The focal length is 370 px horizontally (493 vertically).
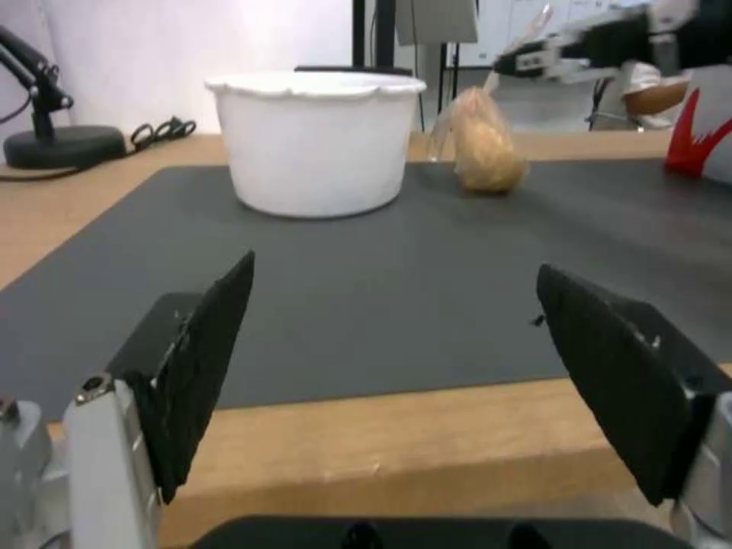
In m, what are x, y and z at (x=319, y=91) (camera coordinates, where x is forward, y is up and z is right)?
(0.305, 0.115, -0.038)

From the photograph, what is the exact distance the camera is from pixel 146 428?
77mm

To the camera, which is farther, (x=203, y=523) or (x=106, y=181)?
(x=106, y=181)

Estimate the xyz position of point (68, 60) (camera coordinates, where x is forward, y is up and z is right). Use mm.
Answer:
(681, 302, -556)

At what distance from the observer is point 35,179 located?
458 millimetres

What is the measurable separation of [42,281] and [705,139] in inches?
28.42

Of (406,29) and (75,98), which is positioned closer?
(75,98)

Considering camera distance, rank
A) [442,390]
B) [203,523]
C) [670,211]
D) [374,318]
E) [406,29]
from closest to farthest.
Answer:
[203,523], [442,390], [374,318], [670,211], [406,29]

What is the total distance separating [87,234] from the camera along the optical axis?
0.324 m

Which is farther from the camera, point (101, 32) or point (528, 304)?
point (101, 32)

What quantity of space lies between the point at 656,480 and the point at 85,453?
113 mm

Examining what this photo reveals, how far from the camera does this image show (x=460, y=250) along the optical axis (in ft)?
1.008

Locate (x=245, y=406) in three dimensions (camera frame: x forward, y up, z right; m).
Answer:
(0.173, -0.046, -0.057)

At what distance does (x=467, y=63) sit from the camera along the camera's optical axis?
2.731 meters

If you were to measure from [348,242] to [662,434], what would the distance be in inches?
10.17

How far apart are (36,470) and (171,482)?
0.024 metres

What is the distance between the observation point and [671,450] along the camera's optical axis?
75 mm

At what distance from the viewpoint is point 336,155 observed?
13.09 inches

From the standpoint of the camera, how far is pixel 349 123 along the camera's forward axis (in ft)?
1.061

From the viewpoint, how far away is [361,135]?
334 mm

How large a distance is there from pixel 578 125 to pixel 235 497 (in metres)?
3.727

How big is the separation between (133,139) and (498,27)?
2.773 m

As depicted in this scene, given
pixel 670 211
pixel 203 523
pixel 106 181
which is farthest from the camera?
pixel 106 181
